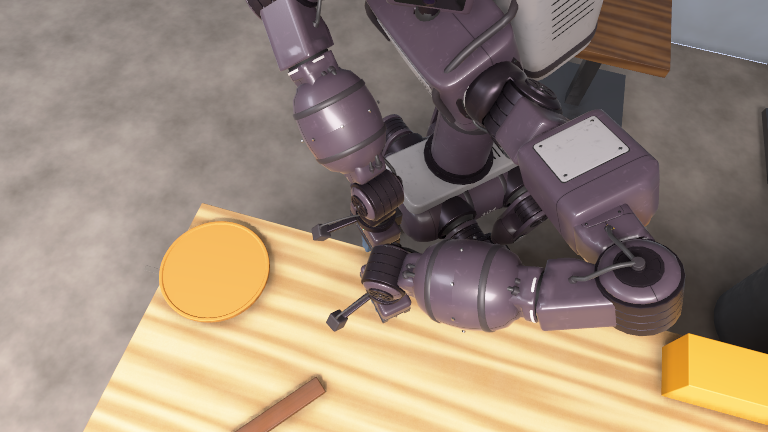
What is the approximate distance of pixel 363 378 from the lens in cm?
92.6

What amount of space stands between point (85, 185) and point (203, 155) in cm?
45.8

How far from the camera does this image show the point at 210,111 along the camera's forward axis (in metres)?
2.289

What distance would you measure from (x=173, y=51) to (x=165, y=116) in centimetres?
37.7

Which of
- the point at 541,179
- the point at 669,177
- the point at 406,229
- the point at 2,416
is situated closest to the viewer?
the point at 541,179

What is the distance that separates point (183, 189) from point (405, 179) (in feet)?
3.481

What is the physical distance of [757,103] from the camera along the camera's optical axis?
8.057 feet

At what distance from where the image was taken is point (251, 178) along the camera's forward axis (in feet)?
7.016

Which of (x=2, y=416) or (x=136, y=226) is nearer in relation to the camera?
(x=2, y=416)

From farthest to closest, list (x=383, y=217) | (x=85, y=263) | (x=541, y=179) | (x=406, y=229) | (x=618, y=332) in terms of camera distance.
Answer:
(x=85, y=263)
(x=406, y=229)
(x=618, y=332)
(x=383, y=217)
(x=541, y=179)

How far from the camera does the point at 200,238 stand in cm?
102.1

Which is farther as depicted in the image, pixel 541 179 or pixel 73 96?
pixel 73 96

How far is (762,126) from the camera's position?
7.844 feet

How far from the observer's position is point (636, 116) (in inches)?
93.90

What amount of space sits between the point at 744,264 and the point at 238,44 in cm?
232.4

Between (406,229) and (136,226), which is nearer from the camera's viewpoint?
(406,229)

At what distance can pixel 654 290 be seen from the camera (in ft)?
2.007

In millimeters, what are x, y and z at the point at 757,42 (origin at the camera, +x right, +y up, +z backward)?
(1747, 812, -2500)

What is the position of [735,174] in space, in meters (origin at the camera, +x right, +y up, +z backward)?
(1.485, 0.175, -2.257)

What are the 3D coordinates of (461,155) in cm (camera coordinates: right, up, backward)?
(19.9, 15.5, -137.3)

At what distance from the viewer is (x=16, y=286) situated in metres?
1.882

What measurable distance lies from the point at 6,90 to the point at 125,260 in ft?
3.394

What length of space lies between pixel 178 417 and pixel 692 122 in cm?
239.9
